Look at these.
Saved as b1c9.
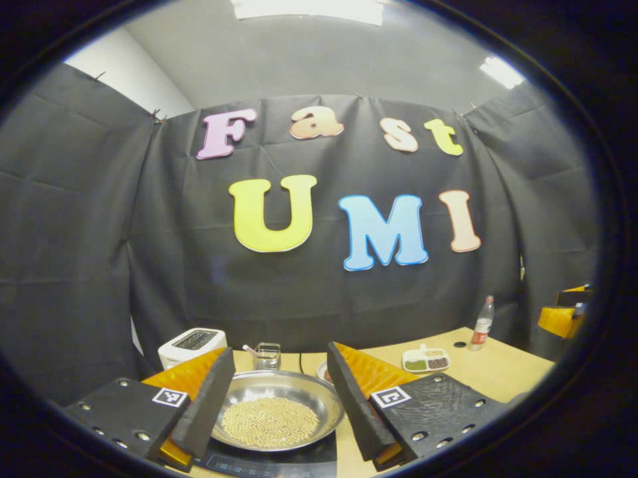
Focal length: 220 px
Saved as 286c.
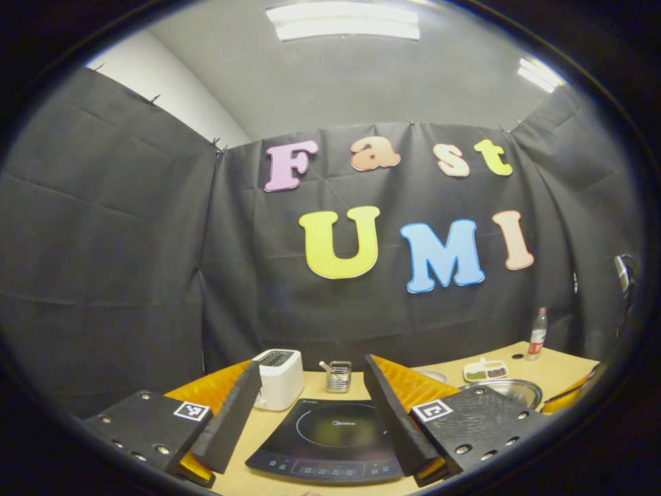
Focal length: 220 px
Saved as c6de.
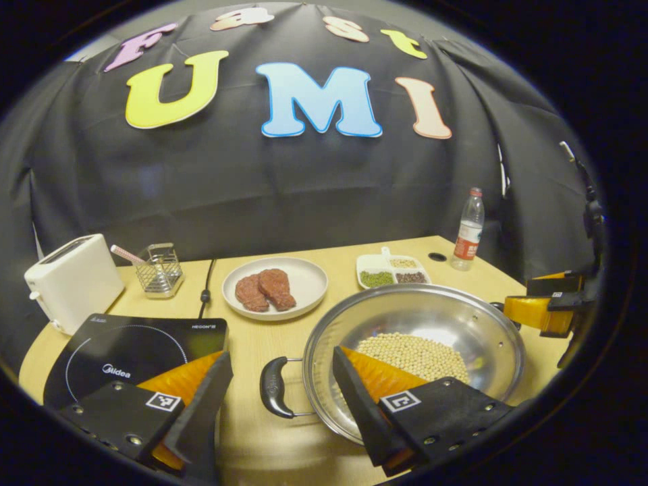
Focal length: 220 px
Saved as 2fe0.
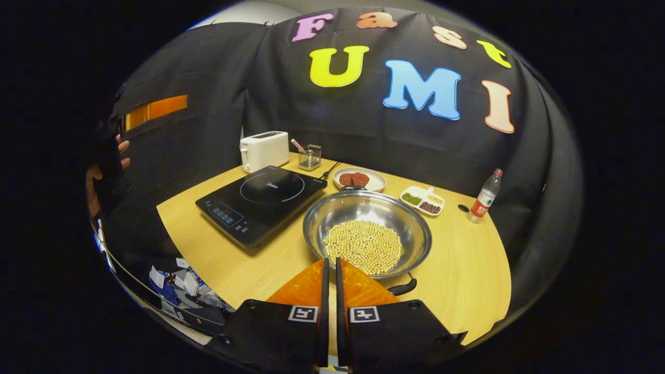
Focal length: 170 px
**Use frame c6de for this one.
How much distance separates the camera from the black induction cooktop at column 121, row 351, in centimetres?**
16.3 centimetres

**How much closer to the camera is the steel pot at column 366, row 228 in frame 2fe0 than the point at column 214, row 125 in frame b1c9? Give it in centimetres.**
48.2 centimetres

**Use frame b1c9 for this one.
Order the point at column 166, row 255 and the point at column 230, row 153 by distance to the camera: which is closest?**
the point at column 166, row 255

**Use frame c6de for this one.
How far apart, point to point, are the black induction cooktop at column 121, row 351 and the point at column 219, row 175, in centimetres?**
52.2 centimetres

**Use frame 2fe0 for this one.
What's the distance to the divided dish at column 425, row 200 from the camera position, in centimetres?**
55.1 centimetres

